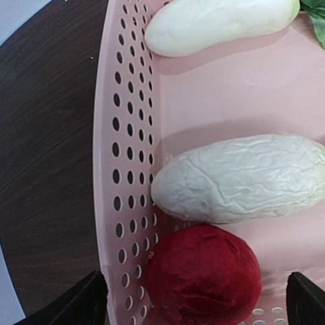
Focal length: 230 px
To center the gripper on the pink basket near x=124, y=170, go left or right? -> left
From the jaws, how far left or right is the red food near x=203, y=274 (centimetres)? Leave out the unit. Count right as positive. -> 0.4
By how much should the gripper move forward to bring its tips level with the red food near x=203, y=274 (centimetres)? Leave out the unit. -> 1.2
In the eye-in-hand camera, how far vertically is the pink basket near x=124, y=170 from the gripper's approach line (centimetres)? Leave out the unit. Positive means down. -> -3.3
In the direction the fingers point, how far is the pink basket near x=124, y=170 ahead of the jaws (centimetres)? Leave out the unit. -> 5.3
